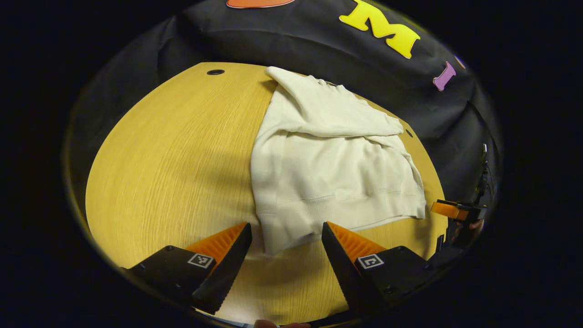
**Question:** What's the depth of the spot at pixel (226, 127) in this frame? Give it in m.
**Answer:** 0.198 meters

**Question:** What's the depth of the spot at pixel (401, 161) in this frame? Give it in m.
**Answer:** 0.272 meters

**Question:** What's the depth of the spot at pixel (248, 117) in this frame? Give it in m.
**Answer:** 0.220 meters

**Question:** What's the depth of the spot at pixel (272, 236) in this frame? Give it in m.
**Answer:** 0.139 meters

**Question:** What's the depth of the spot at pixel (308, 214) in this frame? Give it in m.
**Answer:** 0.162 meters

**Question:** What's the depth of the spot at pixel (398, 112) in this frame? Give it in m.
**Answer:** 0.516 meters

